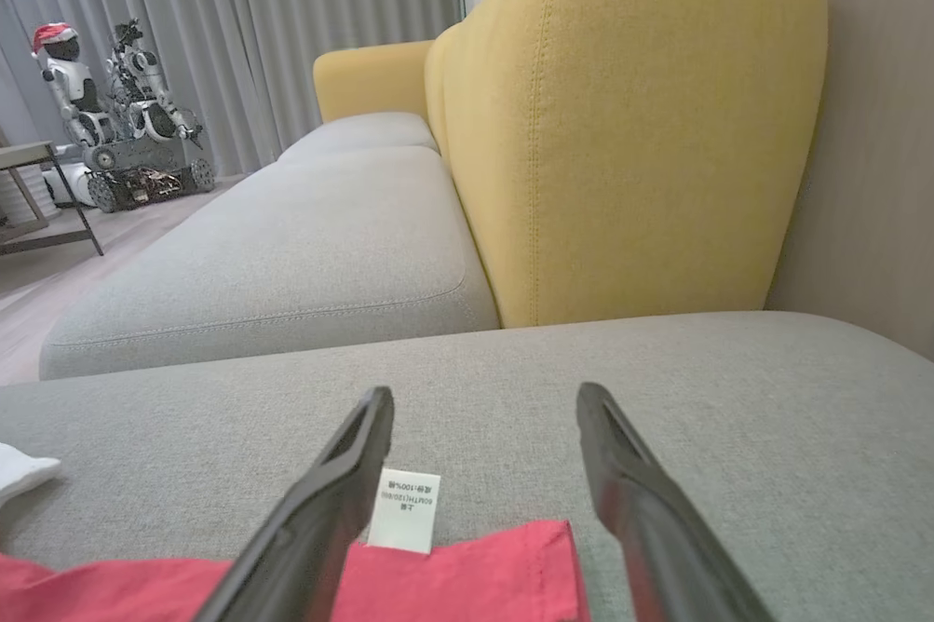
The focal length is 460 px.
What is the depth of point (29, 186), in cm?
251.4
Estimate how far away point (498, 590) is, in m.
0.173
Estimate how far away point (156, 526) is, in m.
0.217
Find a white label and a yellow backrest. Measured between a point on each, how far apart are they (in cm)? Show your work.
White label: at (406, 510), depth ~ 19.2 cm
Yellow backrest: at (626, 150), depth ~ 41.3 cm
Offset across the image ~ 30.3 cm
Depth offset = 41.3 - 19.2 = 22.1 cm
Straight-line distance = sqrt(offset across the image**2 + depth offset**2) = sqrt(30.3**2 + 22.1**2) = 37.5 cm
